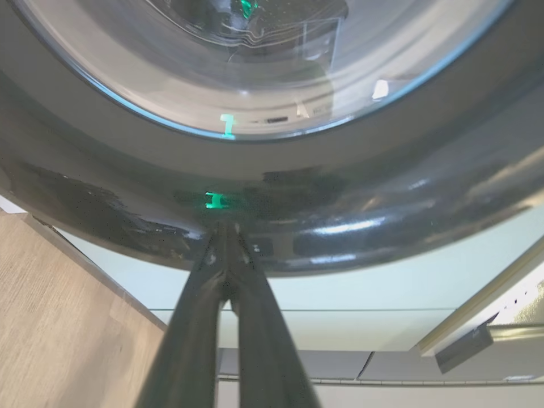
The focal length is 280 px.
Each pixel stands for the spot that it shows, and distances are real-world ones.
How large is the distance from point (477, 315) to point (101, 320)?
2.922ft

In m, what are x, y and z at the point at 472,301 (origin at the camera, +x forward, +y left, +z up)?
(0.661, -0.437, -0.214)

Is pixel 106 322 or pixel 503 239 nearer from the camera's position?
pixel 503 239

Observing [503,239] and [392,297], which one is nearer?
[503,239]

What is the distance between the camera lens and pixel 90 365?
2.014 ft

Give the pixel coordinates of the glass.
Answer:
[242,68]

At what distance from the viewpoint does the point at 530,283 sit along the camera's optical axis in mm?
540

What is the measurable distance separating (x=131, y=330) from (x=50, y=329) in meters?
0.322

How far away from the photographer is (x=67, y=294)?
55.7cm

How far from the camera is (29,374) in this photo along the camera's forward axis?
0.451 metres

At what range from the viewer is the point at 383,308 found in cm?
69.1

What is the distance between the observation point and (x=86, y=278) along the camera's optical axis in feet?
2.039

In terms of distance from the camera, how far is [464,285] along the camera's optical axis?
0.599 metres

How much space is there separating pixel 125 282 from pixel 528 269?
2.557 ft

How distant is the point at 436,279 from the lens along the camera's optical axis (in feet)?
1.878

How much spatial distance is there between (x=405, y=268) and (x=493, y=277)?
19.0 cm

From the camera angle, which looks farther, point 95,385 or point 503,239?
point 95,385

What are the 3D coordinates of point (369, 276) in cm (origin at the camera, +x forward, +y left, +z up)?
(55.0, -17.9, -13.5)
